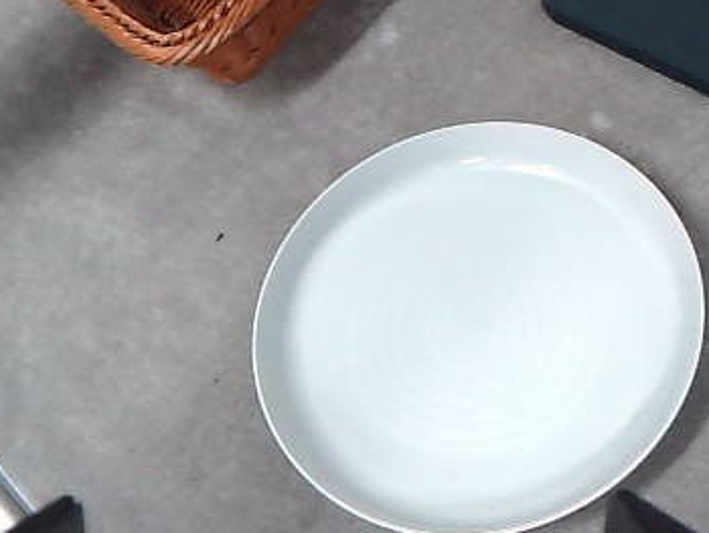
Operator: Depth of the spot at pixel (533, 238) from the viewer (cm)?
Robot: 39.5
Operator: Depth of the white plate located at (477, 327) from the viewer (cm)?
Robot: 38.4
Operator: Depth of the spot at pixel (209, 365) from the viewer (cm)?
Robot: 42.3
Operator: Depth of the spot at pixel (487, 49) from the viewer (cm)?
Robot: 45.5
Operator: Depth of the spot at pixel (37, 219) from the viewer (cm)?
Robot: 50.1
